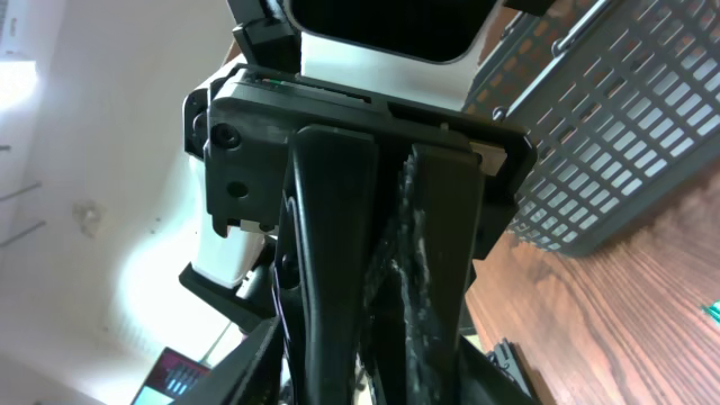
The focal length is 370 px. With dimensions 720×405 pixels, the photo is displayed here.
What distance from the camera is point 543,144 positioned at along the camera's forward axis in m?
0.472

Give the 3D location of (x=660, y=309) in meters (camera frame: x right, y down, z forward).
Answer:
(0.363, 0.128, 0.430)

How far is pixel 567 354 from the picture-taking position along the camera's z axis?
19.75 inches

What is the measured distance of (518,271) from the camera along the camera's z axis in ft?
2.263

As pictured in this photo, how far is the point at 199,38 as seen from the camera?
88.91 inches

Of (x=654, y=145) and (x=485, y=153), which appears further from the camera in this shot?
(x=654, y=145)

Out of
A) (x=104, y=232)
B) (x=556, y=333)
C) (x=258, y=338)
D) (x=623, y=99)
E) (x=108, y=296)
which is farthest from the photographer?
(x=108, y=296)

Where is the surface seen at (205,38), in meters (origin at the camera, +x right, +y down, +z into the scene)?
(-0.941, -1.019, 2.261)

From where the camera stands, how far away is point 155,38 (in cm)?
223.9

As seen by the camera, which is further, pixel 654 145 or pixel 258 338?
pixel 654 145

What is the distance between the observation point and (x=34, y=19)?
2146mm

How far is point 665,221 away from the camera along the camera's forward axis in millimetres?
489

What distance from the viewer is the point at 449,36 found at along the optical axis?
3.31 inches

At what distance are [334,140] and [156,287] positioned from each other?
328.9 centimetres

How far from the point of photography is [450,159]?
0.088m

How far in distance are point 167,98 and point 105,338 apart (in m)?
2.089

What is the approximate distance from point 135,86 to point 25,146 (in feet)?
2.895

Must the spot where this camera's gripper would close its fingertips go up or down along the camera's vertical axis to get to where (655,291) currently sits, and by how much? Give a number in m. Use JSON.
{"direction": "down", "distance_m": 0.077}

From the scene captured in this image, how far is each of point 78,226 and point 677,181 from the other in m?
3.306

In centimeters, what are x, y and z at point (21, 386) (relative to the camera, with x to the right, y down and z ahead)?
(-279.4, 154.2, 303.1)

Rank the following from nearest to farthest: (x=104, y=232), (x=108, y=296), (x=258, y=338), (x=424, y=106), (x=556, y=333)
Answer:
(x=258, y=338)
(x=424, y=106)
(x=556, y=333)
(x=104, y=232)
(x=108, y=296)

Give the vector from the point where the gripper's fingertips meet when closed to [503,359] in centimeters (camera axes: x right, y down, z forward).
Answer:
(22.9, 21.0, 46.9)

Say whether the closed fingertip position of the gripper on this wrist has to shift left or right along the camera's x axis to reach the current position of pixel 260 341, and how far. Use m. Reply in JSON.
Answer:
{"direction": "left", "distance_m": 0.020}

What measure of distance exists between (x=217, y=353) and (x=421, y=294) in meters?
3.572

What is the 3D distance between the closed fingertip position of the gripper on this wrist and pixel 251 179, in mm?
52

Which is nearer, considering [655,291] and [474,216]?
[474,216]

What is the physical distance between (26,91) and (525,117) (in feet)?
9.848
